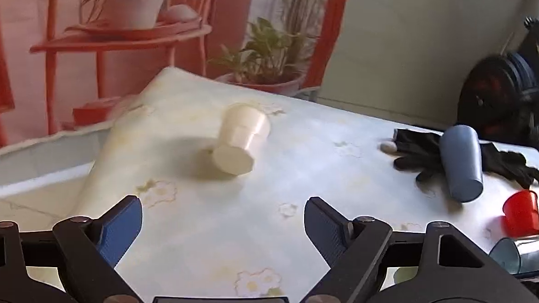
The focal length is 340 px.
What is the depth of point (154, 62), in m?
0.855
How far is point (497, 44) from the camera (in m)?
1.266
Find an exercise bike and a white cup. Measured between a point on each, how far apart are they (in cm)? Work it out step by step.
Exercise bike: at (504, 99), depth ≈ 102.3 cm
White cup: at (244, 128), depth ≈ 38.6 cm
Offset across the image ≈ 110.6 cm
Depth offset = 102.3 - 38.6 = 63.7 cm
Total distance = √(offset across the image² + depth offset²) = √(110.6² + 63.7²) = 127.6 cm
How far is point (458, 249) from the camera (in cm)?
7.5
